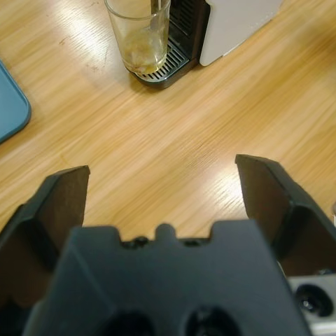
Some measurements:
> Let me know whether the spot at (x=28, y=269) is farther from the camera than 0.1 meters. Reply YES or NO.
NO.
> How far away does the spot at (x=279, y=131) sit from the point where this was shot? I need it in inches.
12.4 inches from the camera.
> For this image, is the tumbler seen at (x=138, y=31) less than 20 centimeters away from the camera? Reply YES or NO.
NO.
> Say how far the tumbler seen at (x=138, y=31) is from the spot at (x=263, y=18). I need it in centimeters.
It's about 22.6 centimeters.
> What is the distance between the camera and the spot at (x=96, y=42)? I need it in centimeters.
Around 34.8 centimeters.
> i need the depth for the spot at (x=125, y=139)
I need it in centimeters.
Around 30.1 centimeters.
